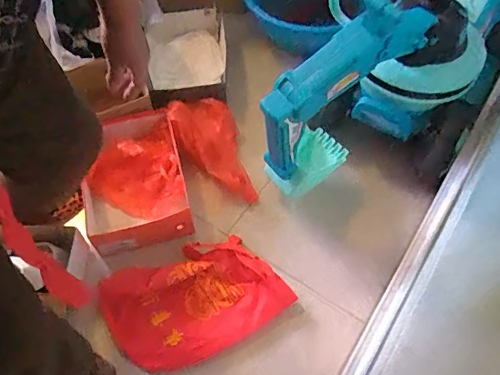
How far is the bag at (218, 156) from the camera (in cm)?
113.5
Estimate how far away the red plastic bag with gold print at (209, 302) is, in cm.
99.2
